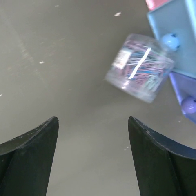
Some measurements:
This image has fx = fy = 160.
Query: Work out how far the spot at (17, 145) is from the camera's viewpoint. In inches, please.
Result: 3.3 in
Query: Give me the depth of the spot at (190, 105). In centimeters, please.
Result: 17.4 cm
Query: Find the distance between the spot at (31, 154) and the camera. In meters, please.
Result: 0.085 m
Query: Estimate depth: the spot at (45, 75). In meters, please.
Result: 0.200 m
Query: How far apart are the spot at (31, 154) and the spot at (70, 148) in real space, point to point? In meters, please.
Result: 0.153 m
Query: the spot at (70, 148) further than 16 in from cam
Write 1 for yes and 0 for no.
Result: 0
